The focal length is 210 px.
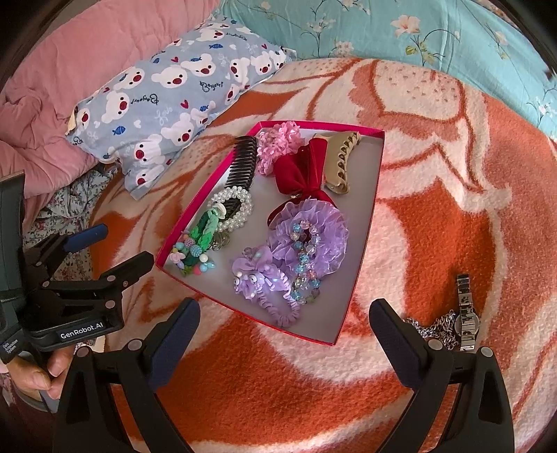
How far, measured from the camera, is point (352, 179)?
0.251 meters

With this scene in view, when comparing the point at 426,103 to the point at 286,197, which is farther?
the point at 426,103

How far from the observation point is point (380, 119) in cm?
30.0

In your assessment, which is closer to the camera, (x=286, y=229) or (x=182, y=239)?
(x=286, y=229)

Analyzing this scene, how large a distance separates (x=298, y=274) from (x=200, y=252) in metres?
0.113

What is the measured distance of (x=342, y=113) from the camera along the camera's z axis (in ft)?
1.080

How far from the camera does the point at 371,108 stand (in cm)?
31.4

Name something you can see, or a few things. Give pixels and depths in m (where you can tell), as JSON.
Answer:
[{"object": "red tray", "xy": [362, 240]}, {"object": "watch", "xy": [466, 313]}, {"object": "blanket", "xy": [435, 216], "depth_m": 0.209}]

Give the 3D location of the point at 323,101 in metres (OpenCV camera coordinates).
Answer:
(0.082, -0.272, 0.357)

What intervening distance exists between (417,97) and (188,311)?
485 millimetres

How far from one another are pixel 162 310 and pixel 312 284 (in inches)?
6.20

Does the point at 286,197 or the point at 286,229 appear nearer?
the point at 286,229

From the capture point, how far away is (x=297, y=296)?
179mm

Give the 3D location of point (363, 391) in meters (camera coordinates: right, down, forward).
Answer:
(0.070, 0.130, 0.140)

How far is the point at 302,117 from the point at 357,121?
105 millimetres

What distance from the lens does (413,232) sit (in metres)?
0.206

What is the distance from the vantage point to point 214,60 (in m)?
0.334

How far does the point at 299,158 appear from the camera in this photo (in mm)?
245
